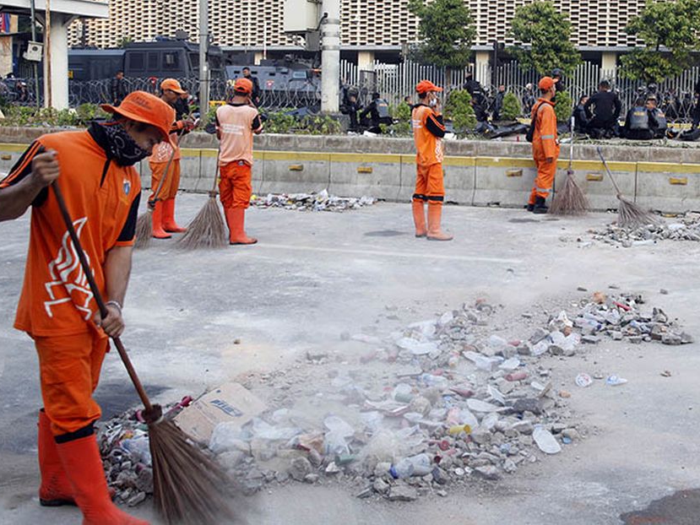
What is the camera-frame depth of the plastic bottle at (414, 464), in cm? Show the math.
Edge pixels: (391, 472), (432, 461)
Actual size across the view ≈ 19.4 cm
Size in pixels = √((432 - 391)² + (472 - 461)²) = 42 px
Focal length ≈ 1040 px
Depth = focal length × actual size / size in pixels = 1040 × 19.4 / 42 = 480.4 cm
